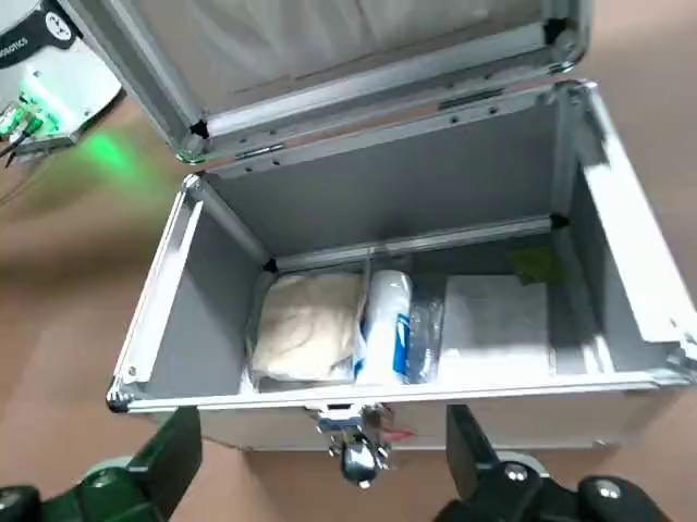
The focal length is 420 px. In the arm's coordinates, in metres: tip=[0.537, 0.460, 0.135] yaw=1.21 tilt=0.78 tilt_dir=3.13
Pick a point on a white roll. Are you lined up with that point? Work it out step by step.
White roll: at (381, 361)
Where the gripper would land if it went straight down: (335, 416)
Error right in the image ≈ -0.004 m
Error up in the image ≈ 0.055 m
Image right, in the arm's axes = (cos(yaw), sin(yaw)) = (cos(1.21), sin(1.21)) = (0.353, 0.936)
Image up, in the arm's axes = (-sin(yaw), cos(yaw)) = (-0.936, 0.353)
Move = error right × image right + error up × image up = -0.004 × (0.353, 0.936) + 0.055 × (-0.936, 0.353) = (-0.053, 0.016) m
Goal = tip + move = (0.537, 0.460) + (-0.053, 0.016) = (0.484, 0.476) m
Distance to move = √((-0.053)² + 0.016²) = 0.055 m
Lined up (within 0.02 m)? 0.055 ≥ 0.02, so no
